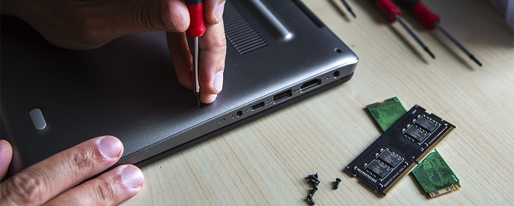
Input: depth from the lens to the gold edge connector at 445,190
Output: ~29cm.
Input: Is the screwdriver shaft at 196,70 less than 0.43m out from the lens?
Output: Yes.
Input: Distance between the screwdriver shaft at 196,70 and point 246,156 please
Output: ~6cm.
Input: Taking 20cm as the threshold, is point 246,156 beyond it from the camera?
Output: Yes.
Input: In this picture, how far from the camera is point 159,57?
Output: ~33cm.
